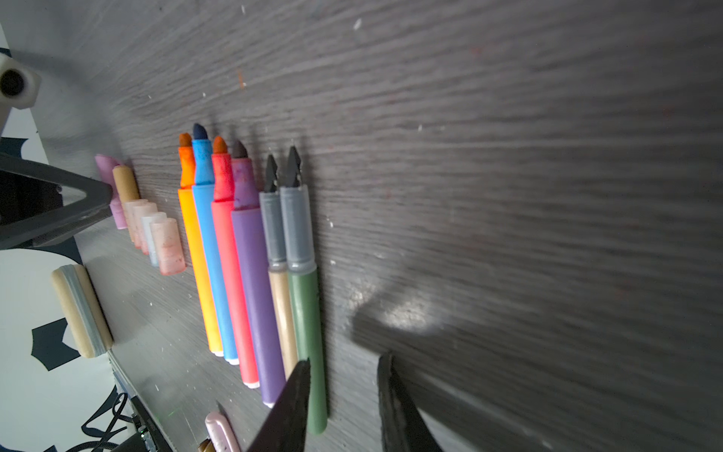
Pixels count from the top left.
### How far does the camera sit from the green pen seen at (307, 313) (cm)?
10.0cm

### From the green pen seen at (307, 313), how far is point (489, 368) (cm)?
6.3cm

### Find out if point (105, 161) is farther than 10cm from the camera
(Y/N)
Y

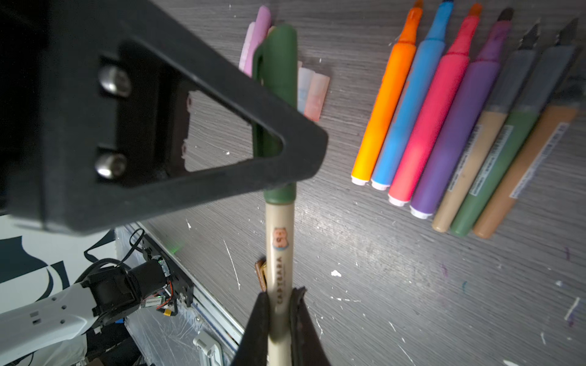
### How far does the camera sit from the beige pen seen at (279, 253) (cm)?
7.7cm

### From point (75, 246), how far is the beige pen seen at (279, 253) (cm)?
78.4cm

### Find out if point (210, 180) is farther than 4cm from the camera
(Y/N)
Y

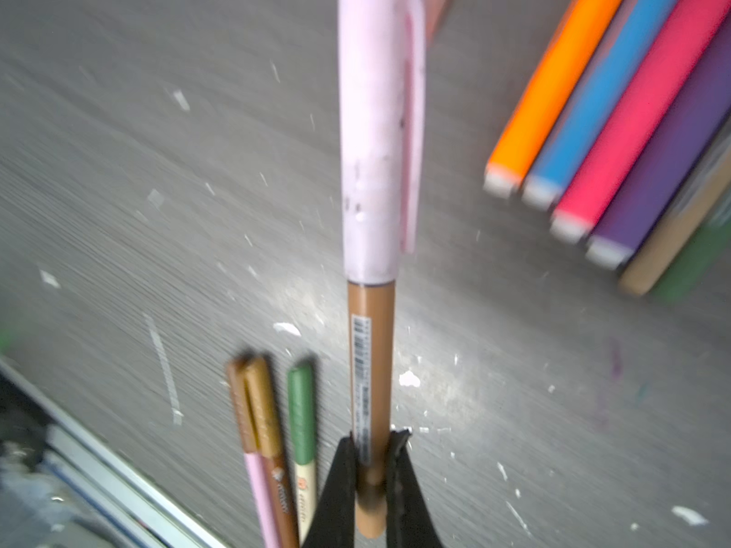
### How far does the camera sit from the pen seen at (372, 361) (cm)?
7.6cm

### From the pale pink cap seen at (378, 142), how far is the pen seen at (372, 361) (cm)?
4.7cm

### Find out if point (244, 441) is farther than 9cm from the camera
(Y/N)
Y

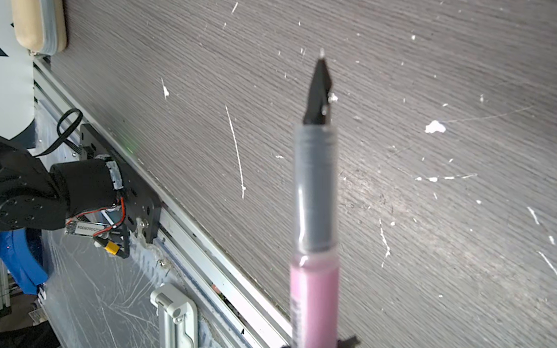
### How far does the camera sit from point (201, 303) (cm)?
37.0cm

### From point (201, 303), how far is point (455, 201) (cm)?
28.9cm

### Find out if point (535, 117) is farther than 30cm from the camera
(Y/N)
N

